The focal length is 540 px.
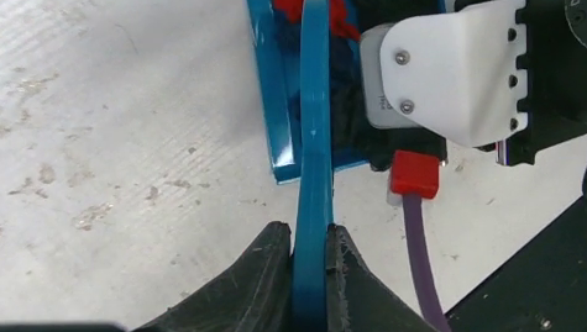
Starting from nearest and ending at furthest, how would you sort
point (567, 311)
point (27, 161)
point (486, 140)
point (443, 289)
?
point (486, 140) < point (27, 161) < point (443, 289) < point (567, 311)

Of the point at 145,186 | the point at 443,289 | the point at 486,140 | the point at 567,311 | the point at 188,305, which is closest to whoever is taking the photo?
the point at 188,305

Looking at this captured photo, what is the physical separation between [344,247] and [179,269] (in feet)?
0.75

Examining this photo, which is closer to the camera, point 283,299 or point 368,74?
point 283,299

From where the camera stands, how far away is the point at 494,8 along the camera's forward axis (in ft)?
0.69

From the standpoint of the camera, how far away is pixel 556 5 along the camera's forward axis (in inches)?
8.71

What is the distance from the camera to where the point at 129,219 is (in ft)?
1.02

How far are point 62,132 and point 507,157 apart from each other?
0.23 meters

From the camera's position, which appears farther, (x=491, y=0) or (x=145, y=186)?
(x=145, y=186)

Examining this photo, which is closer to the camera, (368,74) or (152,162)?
(368,74)

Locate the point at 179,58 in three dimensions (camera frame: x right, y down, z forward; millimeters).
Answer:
(-61, -59, 297)

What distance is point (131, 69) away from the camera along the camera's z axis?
291 millimetres

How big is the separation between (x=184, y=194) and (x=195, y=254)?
0.04m

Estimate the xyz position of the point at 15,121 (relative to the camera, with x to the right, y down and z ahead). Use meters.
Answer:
(-0.140, -0.022, 0.279)

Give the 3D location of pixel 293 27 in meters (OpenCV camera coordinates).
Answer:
(0.001, -0.078, 0.302)

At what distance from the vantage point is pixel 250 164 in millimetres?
326

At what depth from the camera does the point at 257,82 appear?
314 mm

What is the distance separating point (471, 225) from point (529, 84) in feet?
0.60

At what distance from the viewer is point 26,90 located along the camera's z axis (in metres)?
0.28

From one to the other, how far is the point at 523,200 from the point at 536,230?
3.3cm

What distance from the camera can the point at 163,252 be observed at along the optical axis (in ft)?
1.06

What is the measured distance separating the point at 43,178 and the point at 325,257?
0.22 m

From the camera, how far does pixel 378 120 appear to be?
0.23m
